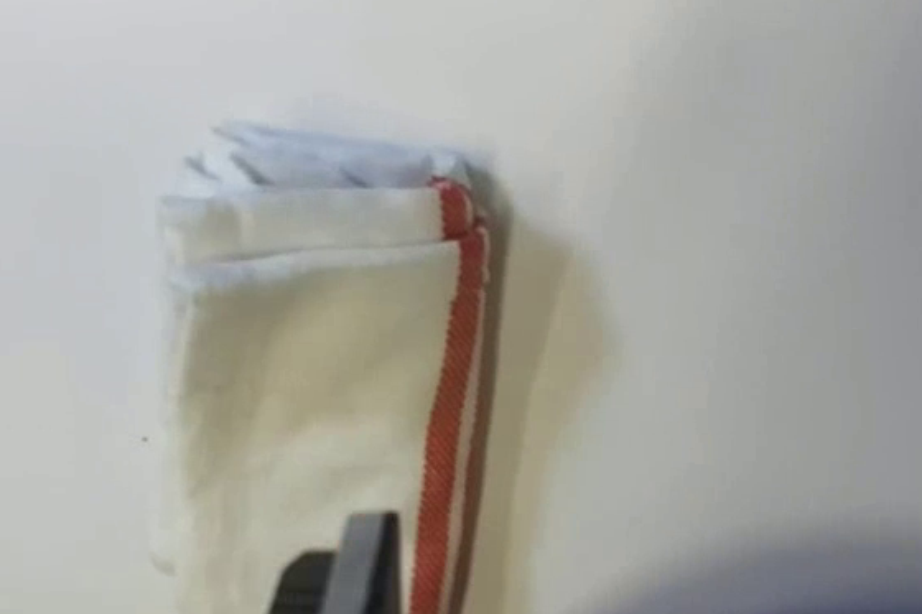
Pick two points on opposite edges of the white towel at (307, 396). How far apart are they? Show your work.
Actual size ≈ 9.0 cm
Endpoints: (167, 391), (480, 404)
Apparent size = √((480 - 167)² + (404 - 391)²) = 313 px
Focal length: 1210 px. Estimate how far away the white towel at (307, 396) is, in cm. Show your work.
Depth = focal length × actual size / apparent size = 1210 × 9.0 / 313 = 34.8 cm
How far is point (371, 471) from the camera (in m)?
0.36
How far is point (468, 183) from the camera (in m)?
0.33
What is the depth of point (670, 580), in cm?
37.0
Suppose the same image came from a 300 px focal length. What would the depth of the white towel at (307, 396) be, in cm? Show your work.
Depth = focal length × actual size / apparent size = 300 × 9.0 / 313 = 8.6 cm
